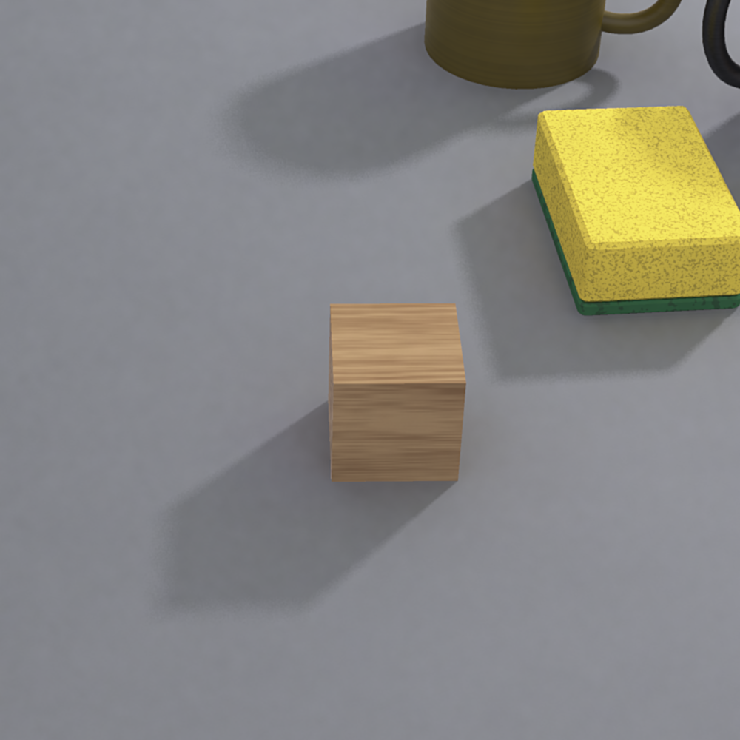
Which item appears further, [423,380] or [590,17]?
[590,17]

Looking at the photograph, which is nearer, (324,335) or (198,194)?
(324,335)

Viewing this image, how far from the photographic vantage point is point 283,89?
826 mm

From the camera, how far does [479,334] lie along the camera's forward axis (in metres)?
0.685

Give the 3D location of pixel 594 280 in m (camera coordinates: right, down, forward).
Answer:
(0.087, -0.035, 0.685)

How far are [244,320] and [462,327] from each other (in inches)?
3.34

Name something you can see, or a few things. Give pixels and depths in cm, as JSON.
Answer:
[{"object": "sponge", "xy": [637, 211], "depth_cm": 69.3}]

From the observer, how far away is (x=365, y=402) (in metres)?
0.595

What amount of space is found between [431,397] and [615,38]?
344mm

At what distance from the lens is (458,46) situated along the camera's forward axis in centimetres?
83.0

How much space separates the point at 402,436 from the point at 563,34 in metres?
0.290

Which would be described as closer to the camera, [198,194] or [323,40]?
[198,194]

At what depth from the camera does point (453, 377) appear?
594 millimetres

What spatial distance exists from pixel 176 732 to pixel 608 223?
274mm

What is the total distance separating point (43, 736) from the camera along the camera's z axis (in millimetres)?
527

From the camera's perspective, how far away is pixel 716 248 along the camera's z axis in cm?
68.2

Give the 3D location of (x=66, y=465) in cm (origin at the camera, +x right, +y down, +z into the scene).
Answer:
(-10.7, 3.4, 62.0)

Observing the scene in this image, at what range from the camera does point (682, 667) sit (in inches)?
21.86
